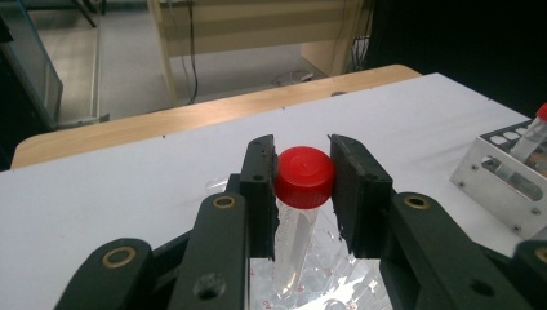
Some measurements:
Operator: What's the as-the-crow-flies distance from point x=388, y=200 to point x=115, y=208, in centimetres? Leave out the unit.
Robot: 31.5
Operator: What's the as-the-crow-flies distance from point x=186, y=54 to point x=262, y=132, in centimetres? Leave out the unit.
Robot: 123.0
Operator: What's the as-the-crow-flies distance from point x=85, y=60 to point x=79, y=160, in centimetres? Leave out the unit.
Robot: 229.5
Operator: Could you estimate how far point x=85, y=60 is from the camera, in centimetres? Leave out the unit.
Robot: 216.5
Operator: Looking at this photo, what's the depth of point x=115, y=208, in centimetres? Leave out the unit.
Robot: 31.0
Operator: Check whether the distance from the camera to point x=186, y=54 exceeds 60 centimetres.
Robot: yes
